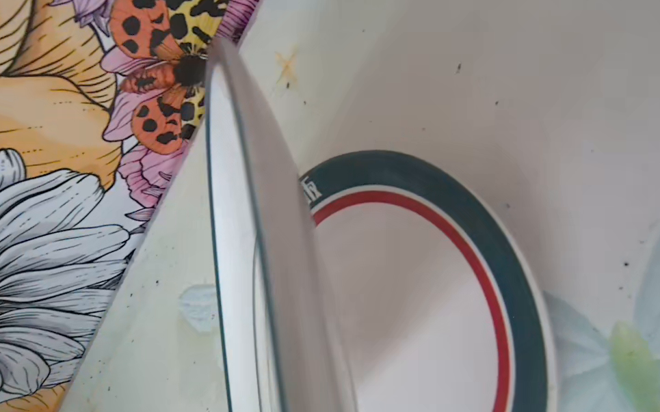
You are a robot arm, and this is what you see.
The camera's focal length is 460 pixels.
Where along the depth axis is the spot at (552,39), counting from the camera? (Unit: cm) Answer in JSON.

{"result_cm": 19.0}

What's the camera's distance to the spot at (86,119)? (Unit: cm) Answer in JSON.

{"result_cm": 34.7}

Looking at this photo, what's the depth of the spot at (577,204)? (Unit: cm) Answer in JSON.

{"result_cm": 17.7}

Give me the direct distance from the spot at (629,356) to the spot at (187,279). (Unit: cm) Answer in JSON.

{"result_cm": 29.5}

